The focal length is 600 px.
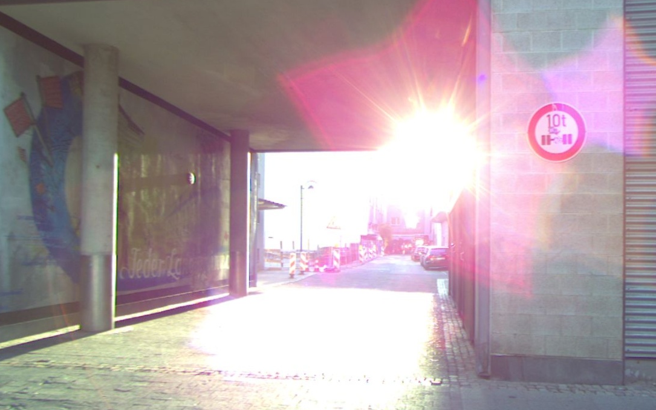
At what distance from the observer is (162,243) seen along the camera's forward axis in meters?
12.7

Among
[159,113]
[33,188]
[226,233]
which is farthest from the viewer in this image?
[226,233]

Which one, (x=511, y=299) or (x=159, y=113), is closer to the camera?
(x=511, y=299)

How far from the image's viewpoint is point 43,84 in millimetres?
8997

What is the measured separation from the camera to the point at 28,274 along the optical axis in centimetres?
860

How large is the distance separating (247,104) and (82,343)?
6.82m

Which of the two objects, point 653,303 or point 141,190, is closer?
point 653,303

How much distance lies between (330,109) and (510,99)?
25.6 ft

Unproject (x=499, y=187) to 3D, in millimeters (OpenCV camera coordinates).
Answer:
(1767, -177, 6158)

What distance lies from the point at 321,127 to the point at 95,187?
7.58 metres

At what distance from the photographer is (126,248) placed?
1125 cm

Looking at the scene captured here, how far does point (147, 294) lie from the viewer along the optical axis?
12.0 meters

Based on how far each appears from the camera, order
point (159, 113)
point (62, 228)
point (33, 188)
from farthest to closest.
1. point (159, 113)
2. point (62, 228)
3. point (33, 188)

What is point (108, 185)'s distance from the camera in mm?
9288

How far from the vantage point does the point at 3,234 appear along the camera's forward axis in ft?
26.6

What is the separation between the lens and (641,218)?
6.06 metres

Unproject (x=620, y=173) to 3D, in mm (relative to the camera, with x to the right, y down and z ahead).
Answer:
(2932, -301, 5930)

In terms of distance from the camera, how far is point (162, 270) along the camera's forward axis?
12666 mm

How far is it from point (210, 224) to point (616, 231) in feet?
36.6

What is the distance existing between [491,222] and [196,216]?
31.5 feet

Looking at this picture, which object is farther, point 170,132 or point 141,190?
point 170,132

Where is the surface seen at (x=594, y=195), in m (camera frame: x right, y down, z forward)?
(2.68, -0.09, 5.96)

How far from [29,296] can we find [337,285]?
13.1m
